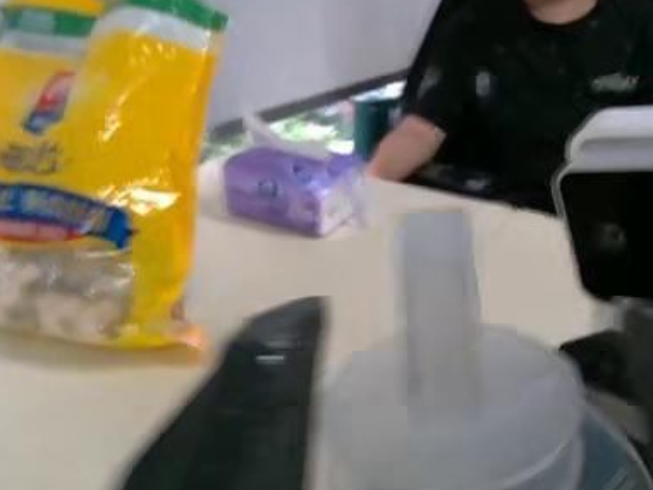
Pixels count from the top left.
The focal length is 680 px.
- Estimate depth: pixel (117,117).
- approximately 0.469m
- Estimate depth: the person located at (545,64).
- approximately 1.082m
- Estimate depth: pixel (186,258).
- approximately 0.492m
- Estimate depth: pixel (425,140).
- approximately 1.081m
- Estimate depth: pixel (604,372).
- approximately 0.151m
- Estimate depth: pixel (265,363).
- approximately 0.087m
